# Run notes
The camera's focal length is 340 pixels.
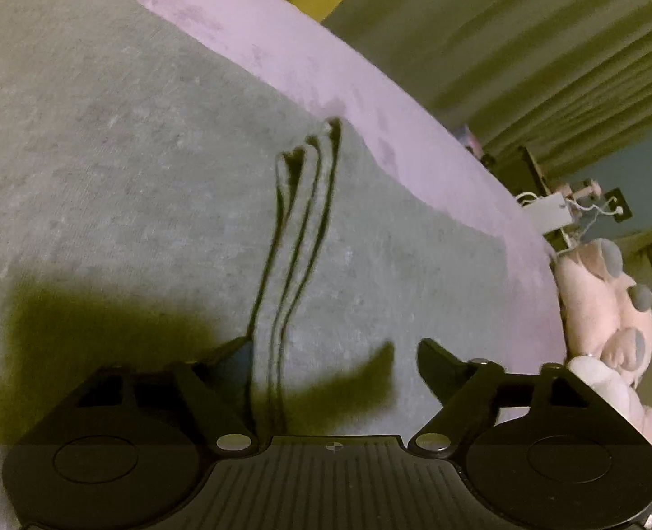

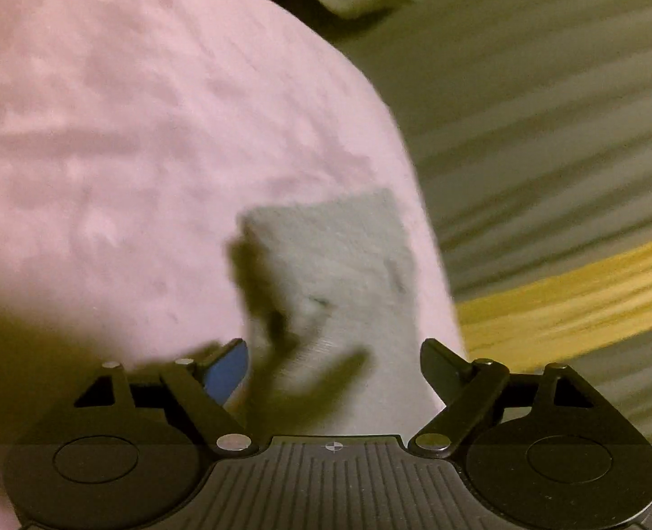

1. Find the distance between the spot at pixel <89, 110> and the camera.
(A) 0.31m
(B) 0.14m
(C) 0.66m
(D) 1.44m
(B)
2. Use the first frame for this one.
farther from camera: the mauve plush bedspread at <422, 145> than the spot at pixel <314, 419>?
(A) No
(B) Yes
(B)
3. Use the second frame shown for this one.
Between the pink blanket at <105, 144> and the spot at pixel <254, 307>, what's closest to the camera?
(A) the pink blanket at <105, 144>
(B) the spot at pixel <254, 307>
(A)
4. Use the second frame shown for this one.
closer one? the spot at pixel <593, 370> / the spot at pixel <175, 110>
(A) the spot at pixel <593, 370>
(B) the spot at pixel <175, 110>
(B)
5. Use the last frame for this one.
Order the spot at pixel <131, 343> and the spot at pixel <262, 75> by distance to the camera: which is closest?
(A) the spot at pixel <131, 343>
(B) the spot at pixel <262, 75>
(A)
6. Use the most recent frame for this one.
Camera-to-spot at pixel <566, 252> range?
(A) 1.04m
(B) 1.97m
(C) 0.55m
(A)
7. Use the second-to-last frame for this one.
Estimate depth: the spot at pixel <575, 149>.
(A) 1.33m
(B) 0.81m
(A)
